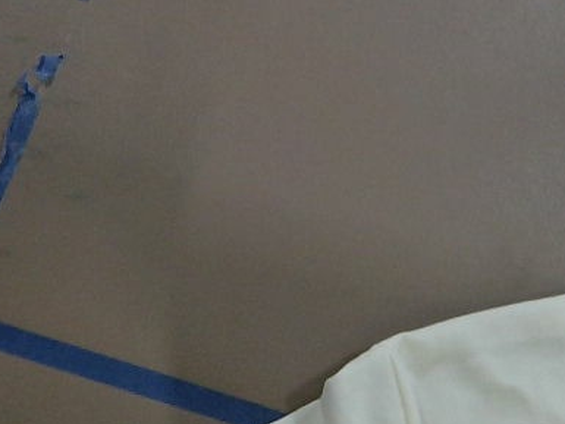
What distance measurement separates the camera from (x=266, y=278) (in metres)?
0.282

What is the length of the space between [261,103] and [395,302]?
0.337ft

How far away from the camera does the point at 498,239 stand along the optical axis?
0.301m

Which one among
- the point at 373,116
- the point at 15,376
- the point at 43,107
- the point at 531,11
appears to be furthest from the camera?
the point at 531,11

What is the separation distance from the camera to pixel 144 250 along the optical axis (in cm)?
27.7

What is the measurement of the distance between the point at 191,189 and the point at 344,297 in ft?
0.255

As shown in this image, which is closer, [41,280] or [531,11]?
[41,280]

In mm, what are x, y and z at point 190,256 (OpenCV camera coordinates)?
(-38, 18, 280)

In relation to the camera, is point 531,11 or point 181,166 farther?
point 531,11

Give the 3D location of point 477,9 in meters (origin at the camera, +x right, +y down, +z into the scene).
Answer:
(0.093, -0.097, 0.324)

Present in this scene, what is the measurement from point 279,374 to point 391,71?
0.143m

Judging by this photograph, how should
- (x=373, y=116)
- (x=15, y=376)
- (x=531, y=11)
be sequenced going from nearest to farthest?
(x=15, y=376) → (x=373, y=116) → (x=531, y=11)

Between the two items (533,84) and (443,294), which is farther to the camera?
(533,84)

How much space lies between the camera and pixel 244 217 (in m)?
0.286

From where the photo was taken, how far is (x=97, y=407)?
262mm

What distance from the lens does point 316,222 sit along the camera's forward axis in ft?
0.954

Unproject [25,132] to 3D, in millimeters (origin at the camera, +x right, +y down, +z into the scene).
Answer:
(-107, -33, 280)

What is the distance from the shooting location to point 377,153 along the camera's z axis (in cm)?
30.2

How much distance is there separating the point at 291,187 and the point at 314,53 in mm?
64

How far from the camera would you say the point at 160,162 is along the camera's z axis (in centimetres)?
28.6

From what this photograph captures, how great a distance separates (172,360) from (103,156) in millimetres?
88

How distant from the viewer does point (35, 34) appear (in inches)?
11.38

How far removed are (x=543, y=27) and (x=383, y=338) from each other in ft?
0.554
